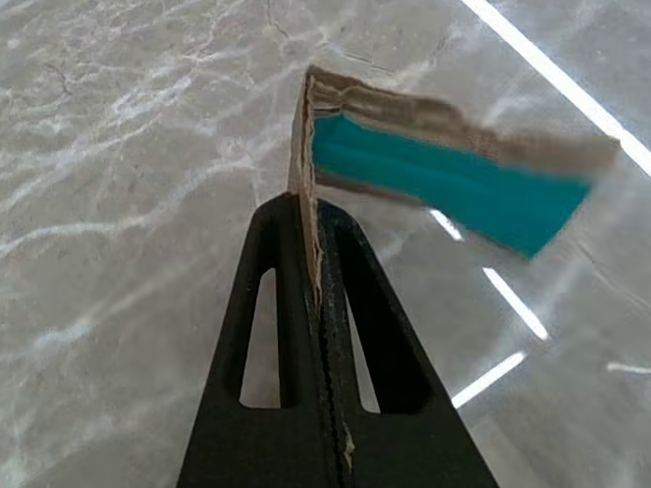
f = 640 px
**Which is at a greater distance from the camera, the spot at (98, 73) or the spot at (593, 324)?
(1) the spot at (98, 73)
(2) the spot at (593, 324)**
(1) the spot at (98, 73)

**Which is at a greater distance from the camera, the spot at (37, 124) or the spot at (113, 346)?
(1) the spot at (37, 124)
(2) the spot at (113, 346)**
(1) the spot at (37, 124)

**Along the viewing direction, how far away is the spot at (638, 121)?
(1) 0.11 m
(2) 0.07 m
(3) 0.05 m
(4) 0.17 m**
(4) 0.17 m

**what depth is the spot at (368, 117) at
(1) 0.15 m
(2) 0.24 m**
(1) 0.15 m

**Give me the range from the camera to the spot at (229, 155).
(1) 0.05 m
(2) 0.09 m
(3) 0.17 m
(4) 0.03 m**
(3) 0.17 m

